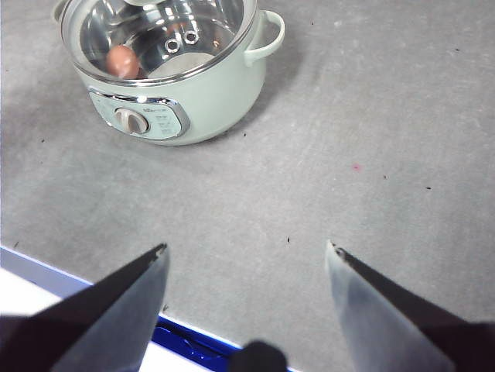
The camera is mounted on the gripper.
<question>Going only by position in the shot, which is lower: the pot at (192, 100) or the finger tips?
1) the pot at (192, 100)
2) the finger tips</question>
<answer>2</answer>
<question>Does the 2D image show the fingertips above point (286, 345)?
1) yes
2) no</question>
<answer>1</answer>
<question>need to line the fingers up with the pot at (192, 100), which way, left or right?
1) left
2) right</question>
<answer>1</answer>
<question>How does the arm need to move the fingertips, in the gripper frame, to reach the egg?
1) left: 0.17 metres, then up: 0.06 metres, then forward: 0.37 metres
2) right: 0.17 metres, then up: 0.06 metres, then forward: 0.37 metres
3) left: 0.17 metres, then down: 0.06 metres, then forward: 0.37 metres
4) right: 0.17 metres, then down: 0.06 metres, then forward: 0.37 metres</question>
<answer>1</answer>
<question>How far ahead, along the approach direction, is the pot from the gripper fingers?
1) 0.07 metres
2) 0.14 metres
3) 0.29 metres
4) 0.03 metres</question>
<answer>3</answer>
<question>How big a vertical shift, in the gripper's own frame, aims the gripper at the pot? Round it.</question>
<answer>Up: 0.02 metres</answer>
